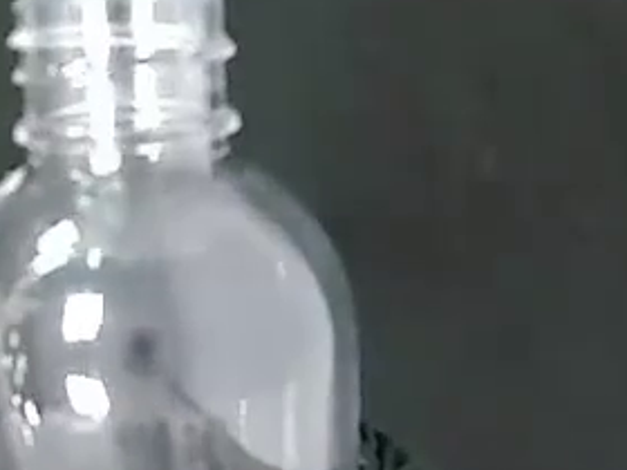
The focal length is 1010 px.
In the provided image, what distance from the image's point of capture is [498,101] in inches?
9.52

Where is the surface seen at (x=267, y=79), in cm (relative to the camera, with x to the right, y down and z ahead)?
(-1.0, -3.4, 22.8)

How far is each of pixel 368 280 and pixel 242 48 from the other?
0.193 ft

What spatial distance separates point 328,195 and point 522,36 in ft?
0.192

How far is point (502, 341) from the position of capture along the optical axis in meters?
0.238

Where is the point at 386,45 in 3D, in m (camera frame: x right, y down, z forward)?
(0.016, -0.042, 0.236)

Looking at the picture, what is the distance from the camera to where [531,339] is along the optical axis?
0.240m

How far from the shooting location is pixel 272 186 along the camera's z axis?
0.226 m

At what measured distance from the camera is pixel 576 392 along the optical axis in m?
0.241

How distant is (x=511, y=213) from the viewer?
0.241 metres

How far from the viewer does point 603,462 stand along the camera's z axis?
0.793 feet

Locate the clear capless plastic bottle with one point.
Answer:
[142,348]

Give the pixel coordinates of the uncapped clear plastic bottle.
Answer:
(142,301)

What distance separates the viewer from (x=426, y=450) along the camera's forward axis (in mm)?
232
